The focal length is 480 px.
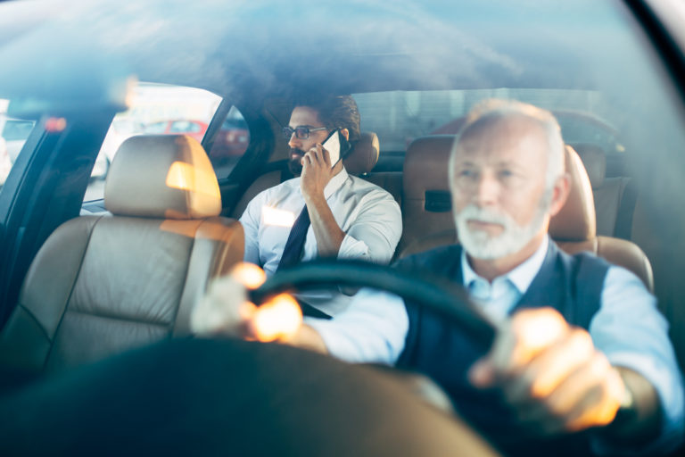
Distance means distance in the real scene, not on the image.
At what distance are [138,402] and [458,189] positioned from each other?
26.2 inches

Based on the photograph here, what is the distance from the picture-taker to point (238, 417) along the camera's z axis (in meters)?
0.63

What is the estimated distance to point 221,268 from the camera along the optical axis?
1541mm

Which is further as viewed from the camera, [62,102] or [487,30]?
[62,102]

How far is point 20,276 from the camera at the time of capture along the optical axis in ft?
6.00

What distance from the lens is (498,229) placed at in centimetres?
87

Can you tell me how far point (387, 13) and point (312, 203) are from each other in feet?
2.65

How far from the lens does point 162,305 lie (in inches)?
61.0

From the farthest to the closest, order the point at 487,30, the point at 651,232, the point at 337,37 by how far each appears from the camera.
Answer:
the point at 337,37
the point at 487,30
the point at 651,232

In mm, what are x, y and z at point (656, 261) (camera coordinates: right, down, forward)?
(539, 57, 830)

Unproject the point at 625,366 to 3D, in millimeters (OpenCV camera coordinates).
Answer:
(436, 212, 744)

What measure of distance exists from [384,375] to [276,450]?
24 centimetres

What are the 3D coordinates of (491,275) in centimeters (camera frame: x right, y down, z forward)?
(28, 9, 90)

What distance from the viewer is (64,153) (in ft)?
6.37

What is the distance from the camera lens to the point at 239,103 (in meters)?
2.29

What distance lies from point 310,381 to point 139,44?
1.07 meters

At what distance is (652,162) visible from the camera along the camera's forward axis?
836mm

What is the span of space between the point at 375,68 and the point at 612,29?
26.8 inches

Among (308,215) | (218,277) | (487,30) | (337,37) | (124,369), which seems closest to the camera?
(124,369)

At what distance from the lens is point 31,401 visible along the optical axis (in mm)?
690

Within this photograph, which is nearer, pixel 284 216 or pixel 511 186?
pixel 511 186

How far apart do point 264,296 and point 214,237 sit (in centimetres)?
78

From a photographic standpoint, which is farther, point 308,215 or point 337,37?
point 308,215
